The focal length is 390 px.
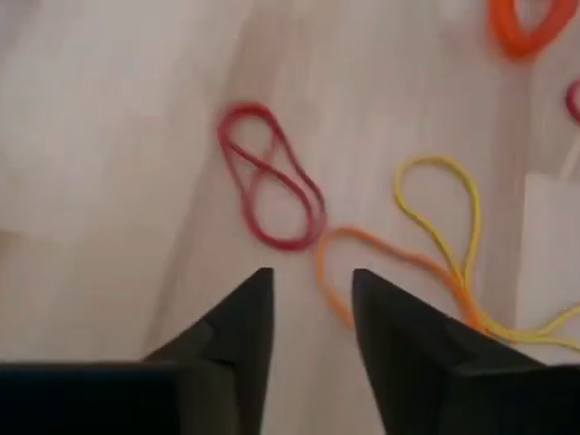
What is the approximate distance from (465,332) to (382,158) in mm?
116

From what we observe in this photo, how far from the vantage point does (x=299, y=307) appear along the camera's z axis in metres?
0.15

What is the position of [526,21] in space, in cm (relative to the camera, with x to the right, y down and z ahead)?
(11.9, -9.9, 19.9)

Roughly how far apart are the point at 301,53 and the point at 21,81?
5.40 inches

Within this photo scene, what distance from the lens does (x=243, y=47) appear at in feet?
0.63

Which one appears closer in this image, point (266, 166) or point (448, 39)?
point (266, 166)

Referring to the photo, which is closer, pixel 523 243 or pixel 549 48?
pixel 523 243

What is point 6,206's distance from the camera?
0.547 feet

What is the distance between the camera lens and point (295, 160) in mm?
174

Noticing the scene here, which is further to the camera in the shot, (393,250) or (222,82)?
(222,82)

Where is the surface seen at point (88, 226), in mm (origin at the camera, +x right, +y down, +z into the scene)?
(-86, 4, 164)

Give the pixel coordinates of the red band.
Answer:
[270,174]

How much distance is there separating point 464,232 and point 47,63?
8.31 inches

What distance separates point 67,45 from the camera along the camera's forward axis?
0.19 m

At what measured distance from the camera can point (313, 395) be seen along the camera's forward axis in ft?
0.48

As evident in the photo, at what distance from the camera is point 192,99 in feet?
0.60

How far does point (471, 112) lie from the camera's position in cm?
18.3

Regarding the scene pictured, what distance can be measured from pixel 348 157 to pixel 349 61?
0.170 ft
